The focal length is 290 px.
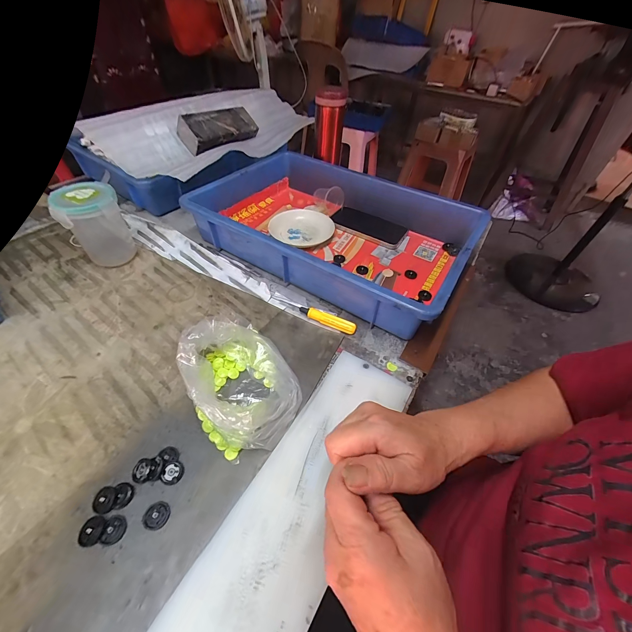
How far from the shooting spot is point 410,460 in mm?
198

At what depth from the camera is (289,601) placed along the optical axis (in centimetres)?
21.2

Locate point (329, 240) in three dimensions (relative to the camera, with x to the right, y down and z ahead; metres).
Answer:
(0.024, -0.135, 0.516)

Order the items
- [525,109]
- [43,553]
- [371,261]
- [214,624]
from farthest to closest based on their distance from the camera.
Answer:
[525,109] > [371,261] > [43,553] > [214,624]

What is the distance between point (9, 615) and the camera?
206 mm

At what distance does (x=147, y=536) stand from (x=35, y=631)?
0.08m

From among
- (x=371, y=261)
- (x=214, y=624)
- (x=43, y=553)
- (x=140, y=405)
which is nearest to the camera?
(x=214, y=624)

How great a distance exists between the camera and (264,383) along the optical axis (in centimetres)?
33.4

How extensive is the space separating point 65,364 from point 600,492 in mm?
498

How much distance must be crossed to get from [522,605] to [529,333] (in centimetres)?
126.9

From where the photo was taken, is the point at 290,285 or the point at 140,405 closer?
the point at 140,405

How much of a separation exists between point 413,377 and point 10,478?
16.14 inches

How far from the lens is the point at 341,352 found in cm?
36.7

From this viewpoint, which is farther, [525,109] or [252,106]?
[525,109]

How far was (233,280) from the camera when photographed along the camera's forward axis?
0.45 metres

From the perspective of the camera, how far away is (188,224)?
536mm

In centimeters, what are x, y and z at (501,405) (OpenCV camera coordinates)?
(17.4, 8.4, 27.1)

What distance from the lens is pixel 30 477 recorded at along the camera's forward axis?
0.26 m

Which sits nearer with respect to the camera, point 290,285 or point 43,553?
point 43,553

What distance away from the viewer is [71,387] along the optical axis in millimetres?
320

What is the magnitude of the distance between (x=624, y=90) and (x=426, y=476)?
6.049 ft

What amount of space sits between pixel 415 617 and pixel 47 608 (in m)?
0.26

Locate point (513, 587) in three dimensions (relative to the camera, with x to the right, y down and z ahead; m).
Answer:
(0.125, 0.172, 0.183)
